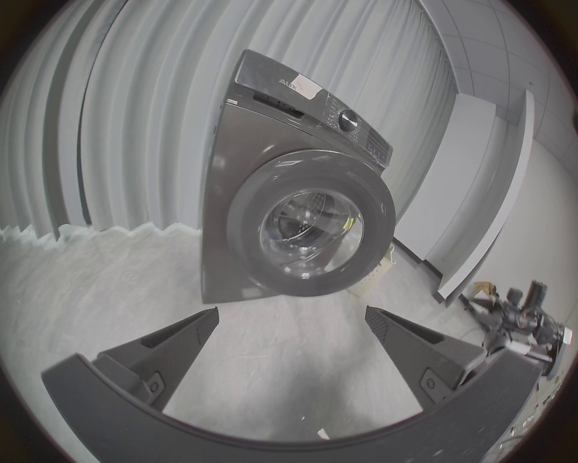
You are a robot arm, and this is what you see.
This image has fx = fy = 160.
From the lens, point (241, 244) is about 414 millimetres away.
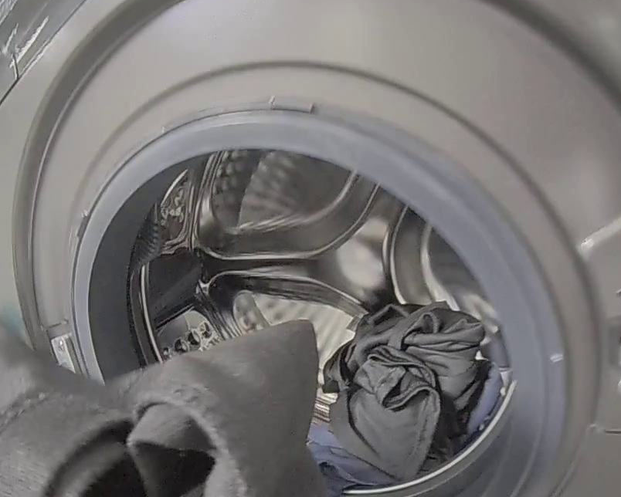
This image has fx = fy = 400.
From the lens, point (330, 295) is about 497 millimetres away.
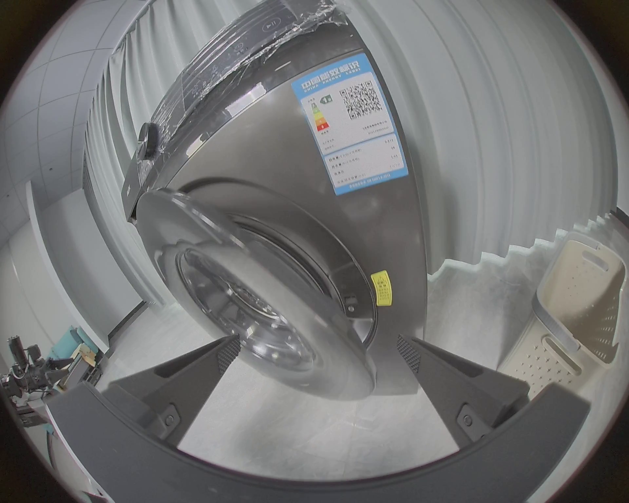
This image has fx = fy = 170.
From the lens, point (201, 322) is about 369 millimetres away.
